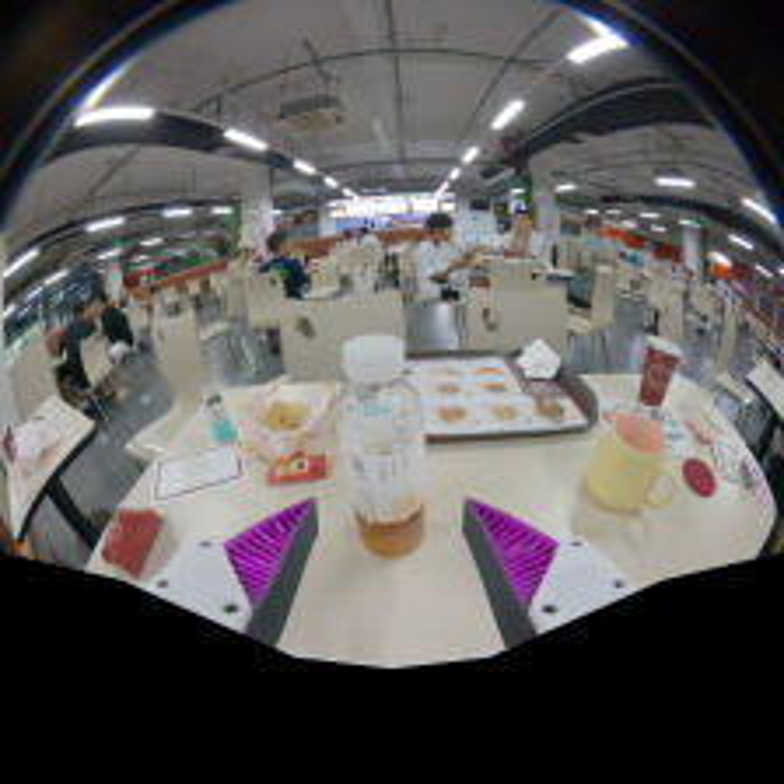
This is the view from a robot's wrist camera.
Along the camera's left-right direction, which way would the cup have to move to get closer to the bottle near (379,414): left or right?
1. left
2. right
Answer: 1.
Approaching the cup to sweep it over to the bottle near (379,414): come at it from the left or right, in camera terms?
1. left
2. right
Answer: 2.
